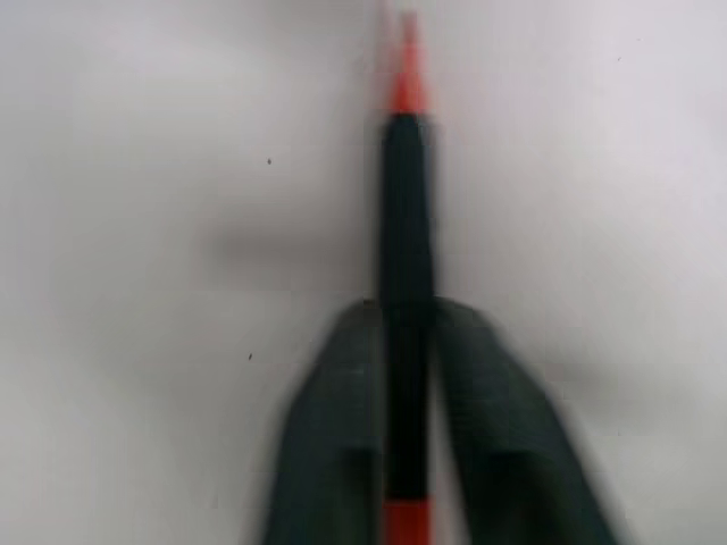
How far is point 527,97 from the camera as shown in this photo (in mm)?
115

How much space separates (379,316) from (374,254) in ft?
0.090

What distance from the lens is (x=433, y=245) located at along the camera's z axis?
0.320 ft

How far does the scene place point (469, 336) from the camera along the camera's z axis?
77 mm

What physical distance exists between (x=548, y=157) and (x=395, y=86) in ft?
0.140

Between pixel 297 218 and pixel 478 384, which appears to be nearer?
pixel 478 384

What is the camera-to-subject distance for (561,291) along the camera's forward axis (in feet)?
0.362

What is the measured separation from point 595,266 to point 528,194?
0.025 metres

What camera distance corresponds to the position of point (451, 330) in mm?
80

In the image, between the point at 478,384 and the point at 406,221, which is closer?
the point at 478,384

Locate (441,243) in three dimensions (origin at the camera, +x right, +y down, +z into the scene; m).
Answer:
(0.019, -0.008, 0.111)

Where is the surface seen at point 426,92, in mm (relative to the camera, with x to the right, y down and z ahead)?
(16, -46, 113)

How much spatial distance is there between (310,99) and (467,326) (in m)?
0.072

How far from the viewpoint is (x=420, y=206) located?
0.317 ft

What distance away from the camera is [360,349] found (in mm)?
74

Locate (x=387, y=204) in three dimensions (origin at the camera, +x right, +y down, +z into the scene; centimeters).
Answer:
(0.5, -1.5, 9.7)

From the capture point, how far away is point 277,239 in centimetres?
11.1

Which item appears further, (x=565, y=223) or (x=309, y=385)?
(x=565, y=223)

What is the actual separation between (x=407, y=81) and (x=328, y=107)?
0.071ft

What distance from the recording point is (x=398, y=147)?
9.8 cm

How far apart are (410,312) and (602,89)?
0.081 m
